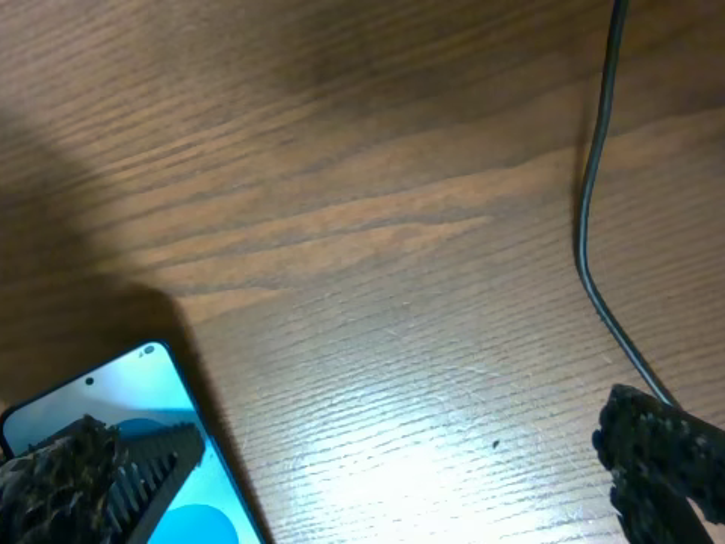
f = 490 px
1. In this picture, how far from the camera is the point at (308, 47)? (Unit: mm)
The range from the camera to the point at (308, 47) is 237 mm.
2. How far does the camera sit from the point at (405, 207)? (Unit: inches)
The range from the camera to the point at (405, 207) is 9 in.
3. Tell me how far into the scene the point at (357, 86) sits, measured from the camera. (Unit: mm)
From the viewpoint of this photo, the point at (357, 86) is 237 mm away.
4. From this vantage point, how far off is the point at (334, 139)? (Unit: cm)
The distance between the lens and the point at (334, 139) is 24 cm.
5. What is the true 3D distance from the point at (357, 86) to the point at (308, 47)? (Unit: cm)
The point at (308, 47) lies at a distance from the point at (357, 86) of about 3 cm.
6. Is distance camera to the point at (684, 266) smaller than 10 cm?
nope
